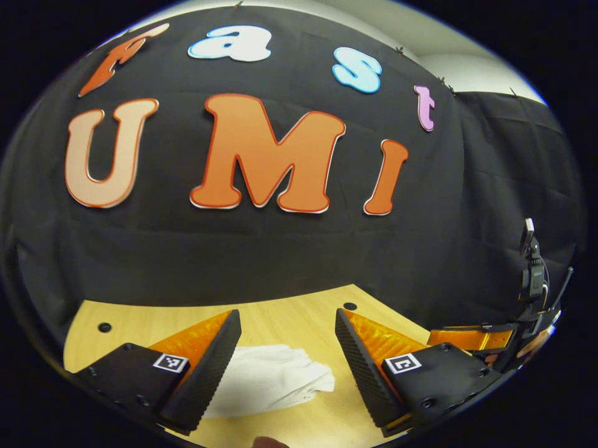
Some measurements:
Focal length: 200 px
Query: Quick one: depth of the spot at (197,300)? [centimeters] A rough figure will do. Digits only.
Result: 51
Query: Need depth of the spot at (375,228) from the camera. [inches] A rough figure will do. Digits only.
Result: 30
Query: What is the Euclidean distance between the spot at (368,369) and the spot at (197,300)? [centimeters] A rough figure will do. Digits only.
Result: 60
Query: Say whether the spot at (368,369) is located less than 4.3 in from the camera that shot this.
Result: yes
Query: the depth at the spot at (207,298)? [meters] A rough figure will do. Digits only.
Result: 0.53
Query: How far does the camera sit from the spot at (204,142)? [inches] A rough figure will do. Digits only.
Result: 16
